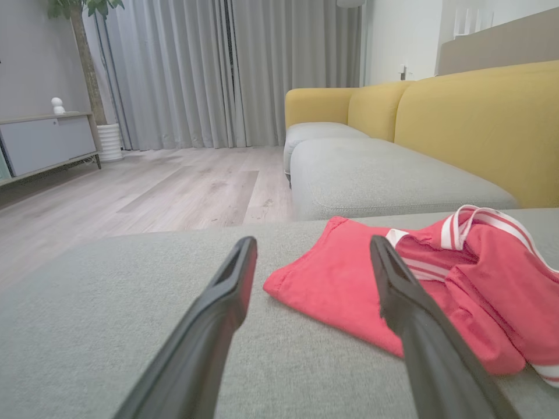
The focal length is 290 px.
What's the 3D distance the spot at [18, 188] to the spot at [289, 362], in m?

Around 2.881 m.

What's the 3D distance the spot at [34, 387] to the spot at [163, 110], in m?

Around 3.954 m.

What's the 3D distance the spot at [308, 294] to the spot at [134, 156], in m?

Around 3.648 m.

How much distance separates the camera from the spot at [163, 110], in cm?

Around 371.9 cm.

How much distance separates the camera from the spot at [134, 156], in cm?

Around 343.5 cm.

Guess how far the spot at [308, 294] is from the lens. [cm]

Around 26.4 cm.

